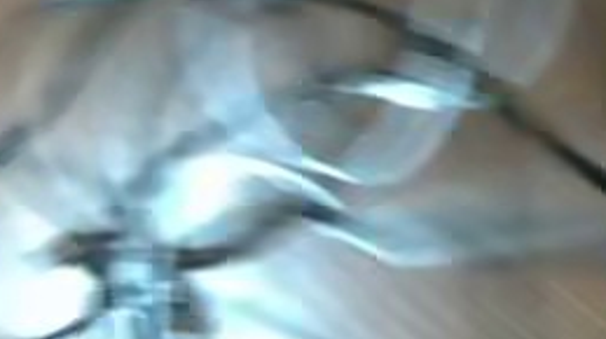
Please tell me the depth of the point at (111, 157) as seen from the camera. Answer in centimetres.
=> 31.4
Give me the range from the camera to the point at (340, 101). Answer in centimetres.
=> 29.4
Which is further into the scene, the point at (127, 337) or the point at (576, 59)?
=> point at (127, 337)
Tell me how far into the scene the point at (160, 321) sits, measured from the camera. Answer in centimetres.
=> 31.7
